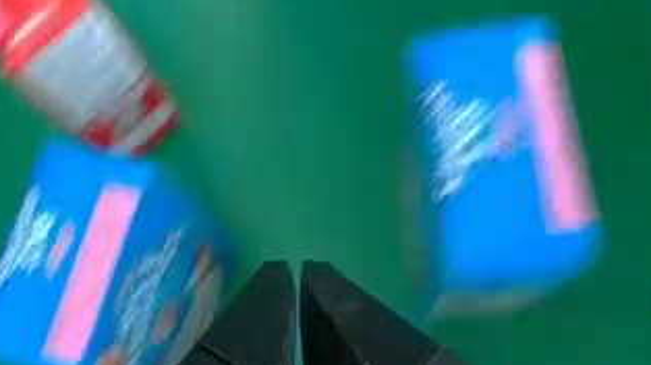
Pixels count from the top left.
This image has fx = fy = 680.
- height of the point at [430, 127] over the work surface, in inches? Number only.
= 4.7
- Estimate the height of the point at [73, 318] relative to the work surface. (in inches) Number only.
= 4.8
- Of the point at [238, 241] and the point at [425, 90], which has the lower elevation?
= point at [238, 241]
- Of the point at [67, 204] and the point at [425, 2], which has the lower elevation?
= point at [425, 2]
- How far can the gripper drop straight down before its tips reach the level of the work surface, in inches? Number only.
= 7.8
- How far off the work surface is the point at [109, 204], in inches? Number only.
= 4.7
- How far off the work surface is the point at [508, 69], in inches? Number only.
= 4.9
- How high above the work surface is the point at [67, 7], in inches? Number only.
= 4.8
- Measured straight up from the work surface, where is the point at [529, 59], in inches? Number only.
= 4.8
